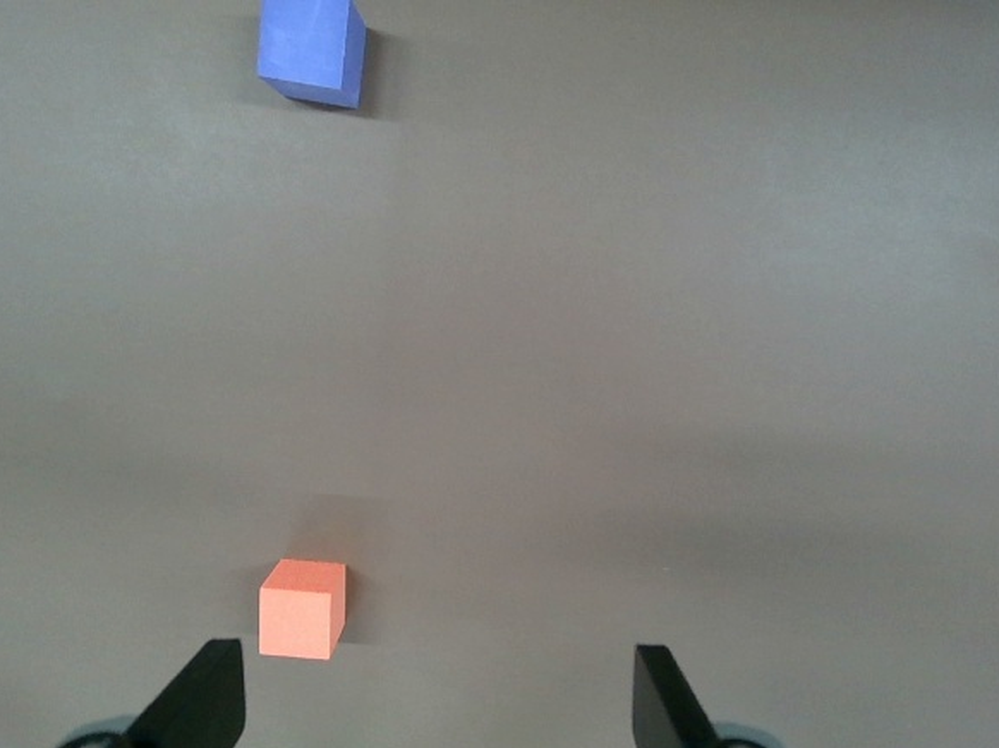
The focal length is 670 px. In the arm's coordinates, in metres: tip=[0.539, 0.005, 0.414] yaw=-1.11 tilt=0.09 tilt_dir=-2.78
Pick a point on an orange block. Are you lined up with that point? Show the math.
Orange block: pixel (304, 609)
Going straight down, the gripper lands at: (475, 384)
Offset right in the picture ≈ -0.146 m
Offset up in the picture ≈ -0.182 m
Picture right, in the arm's axes = (cos(yaw), sin(yaw)) = (cos(-1.11), sin(-1.11)) = (0.445, -0.896)
Picture up, in the arm's axes = (-sin(yaw), cos(yaw)) = (0.896, 0.445)
Move = offset right × picture right + offset up × picture up = -0.146 × (0.445, -0.896) + (-0.182) × (0.896, 0.445) = (-0.228, 0.050) m
Goal = tip + move = (0.539, 0.005) + (-0.228, 0.050) = (0.311, 0.055) m
Distance to move = √((-0.228)² + 0.050²) = 0.233 m
Lined up (within 0.02 m)? 0.233 ≥ 0.02, so no
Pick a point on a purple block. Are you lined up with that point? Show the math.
Purple block: pixel (311, 50)
Going straight down, the gripper lands at: (475, 384)
Offset right in the picture ≈ -0.108 m
Offset up in the picture ≈ 0.248 m
Picture right, in the arm's axes = (cos(yaw), sin(yaw)) = (cos(-1.11), sin(-1.11)) = (0.445, -0.896)
Picture up, in the arm's axes = (-sin(yaw), cos(yaw)) = (0.896, 0.445)
Move = offset right × picture right + offset up × picture up = -0.108 × (0.445, -0.896) + 0.248 × (0.896, 0.445) = (0.174, 0.207) m
Goal = tip + move = (0.539, 0.005) + (0.174, 0.207) = (0.713, 0.212) m
Distance to move = √(0.174² + 0.207²) = 0.270 m
Lined up (within 0.02 m)? 0.270 ≥ 0.02, so no
